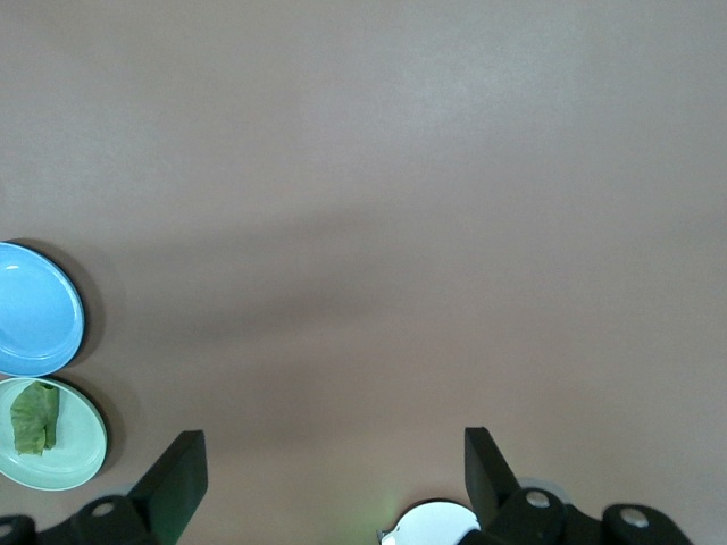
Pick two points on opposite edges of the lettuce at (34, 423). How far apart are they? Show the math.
Physical size ≈ 10.7 cm
Endpoints: (34, 382), (34, 453)
Size in pixels = 453 - 382 = 71 px
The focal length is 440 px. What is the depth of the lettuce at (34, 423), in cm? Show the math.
Distance = focal length · physical size / size in pixels = 440 · 10.7 / 71 = 66.3 cm
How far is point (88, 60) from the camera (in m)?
0.528
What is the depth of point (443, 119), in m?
0.533
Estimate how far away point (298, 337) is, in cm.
62.2
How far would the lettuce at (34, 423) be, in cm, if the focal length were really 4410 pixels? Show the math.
Distance = focal length · physical size / size in pixels = 4410 · 10.7 / 71 = 664.6 cm
